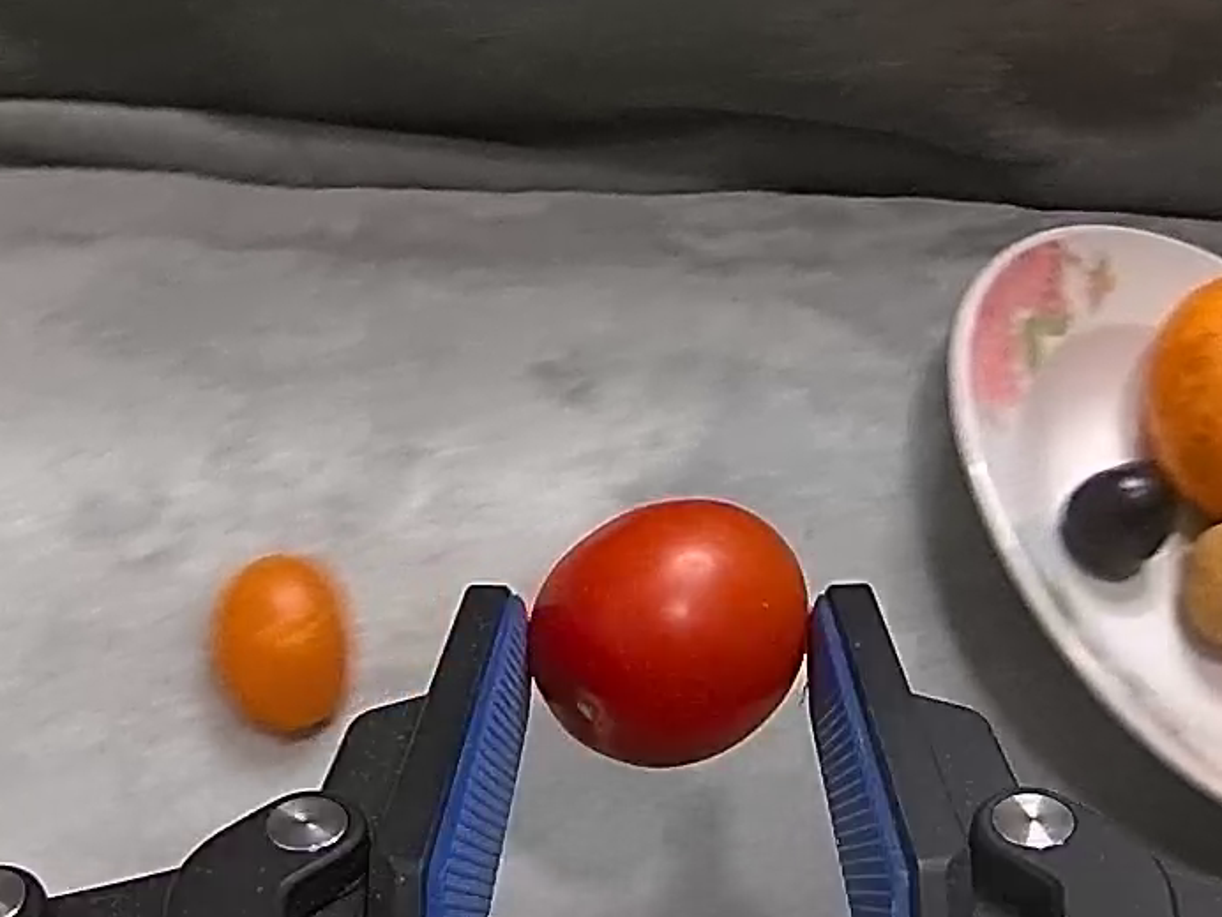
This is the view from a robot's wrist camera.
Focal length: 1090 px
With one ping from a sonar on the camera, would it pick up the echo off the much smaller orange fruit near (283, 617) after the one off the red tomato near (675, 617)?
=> Yes
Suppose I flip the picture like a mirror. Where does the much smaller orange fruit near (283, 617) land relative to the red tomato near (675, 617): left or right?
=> Right
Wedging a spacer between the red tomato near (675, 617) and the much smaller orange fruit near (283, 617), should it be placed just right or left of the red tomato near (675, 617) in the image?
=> Left
